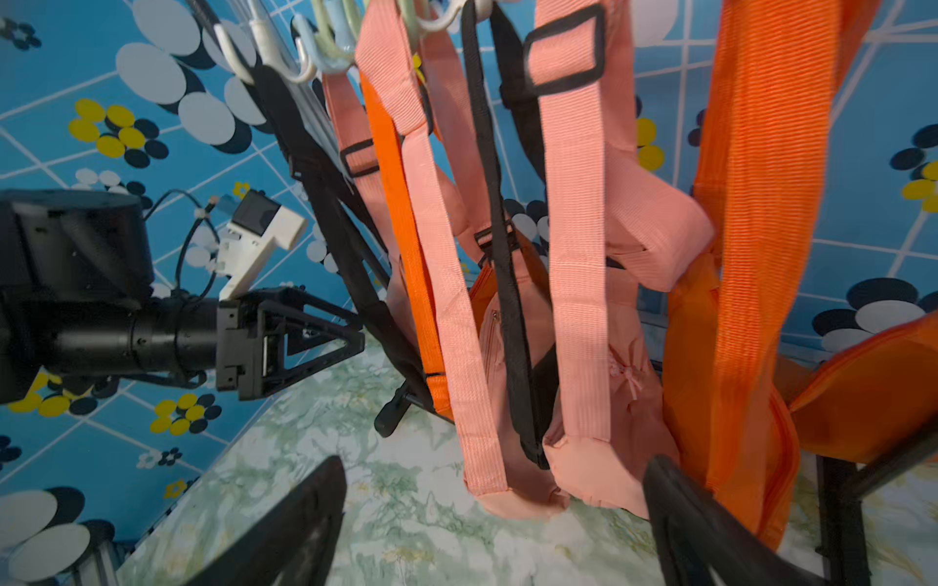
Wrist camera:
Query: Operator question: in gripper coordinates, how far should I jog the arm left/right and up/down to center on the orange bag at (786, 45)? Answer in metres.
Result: 0.103 metres right, 0.107 metres up.
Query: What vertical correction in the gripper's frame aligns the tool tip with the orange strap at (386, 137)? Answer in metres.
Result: 0.072 metres up.
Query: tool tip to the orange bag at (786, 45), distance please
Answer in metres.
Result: 0.166 metres.
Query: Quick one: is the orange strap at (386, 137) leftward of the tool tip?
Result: Yes.
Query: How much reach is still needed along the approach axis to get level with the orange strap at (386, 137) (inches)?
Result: 8.4 inches.
